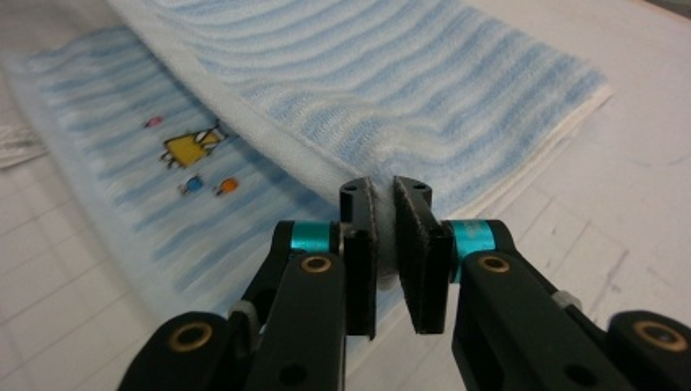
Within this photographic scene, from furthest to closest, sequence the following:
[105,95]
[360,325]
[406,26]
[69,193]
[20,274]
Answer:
[406,26] → [105,95] → [69,193] → [20,274] → [360,325]

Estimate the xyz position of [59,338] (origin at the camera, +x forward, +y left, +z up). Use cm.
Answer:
(12.7, 10.3, -5.2)

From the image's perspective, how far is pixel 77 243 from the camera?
0.486 feet

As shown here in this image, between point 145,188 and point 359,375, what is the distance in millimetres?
126

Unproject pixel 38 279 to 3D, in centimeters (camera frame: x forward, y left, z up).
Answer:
(13.9, 12.1, -3.3)

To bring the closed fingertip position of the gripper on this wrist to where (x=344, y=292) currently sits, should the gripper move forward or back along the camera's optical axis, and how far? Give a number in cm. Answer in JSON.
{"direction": "back", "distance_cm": 5.0}

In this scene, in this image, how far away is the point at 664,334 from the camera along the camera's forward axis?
0.05 metres

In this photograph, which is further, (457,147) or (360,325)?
(457,147)

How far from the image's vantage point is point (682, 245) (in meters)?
0.17

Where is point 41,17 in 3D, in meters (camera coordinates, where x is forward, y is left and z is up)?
(0.235, 0.202, 0.119)

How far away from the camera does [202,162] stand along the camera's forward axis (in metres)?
0.18

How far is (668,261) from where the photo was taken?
0.17 meters

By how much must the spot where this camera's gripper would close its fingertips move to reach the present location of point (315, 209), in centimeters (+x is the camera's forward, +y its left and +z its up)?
(5.4, 2.3, 0.0)

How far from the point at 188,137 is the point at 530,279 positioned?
17.3 centimetres

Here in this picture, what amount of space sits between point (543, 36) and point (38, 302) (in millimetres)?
343

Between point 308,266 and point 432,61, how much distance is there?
198 mm

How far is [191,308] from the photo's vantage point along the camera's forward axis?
0.14 meters

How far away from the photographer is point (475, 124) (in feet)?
0.65

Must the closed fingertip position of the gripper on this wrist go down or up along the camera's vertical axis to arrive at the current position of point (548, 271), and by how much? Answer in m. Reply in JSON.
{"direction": "down", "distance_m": 0.028}

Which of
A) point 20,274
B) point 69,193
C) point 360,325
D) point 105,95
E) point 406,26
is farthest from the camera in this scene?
point 406,26

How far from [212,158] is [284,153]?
54 mm

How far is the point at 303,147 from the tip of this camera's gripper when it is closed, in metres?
0.05

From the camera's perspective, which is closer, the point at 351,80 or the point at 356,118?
the point at 356,118

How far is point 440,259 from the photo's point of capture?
78mm

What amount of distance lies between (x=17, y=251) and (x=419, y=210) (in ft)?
0.54

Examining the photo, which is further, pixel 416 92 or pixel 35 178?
pixel 416 92

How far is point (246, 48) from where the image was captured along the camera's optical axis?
23.0cm
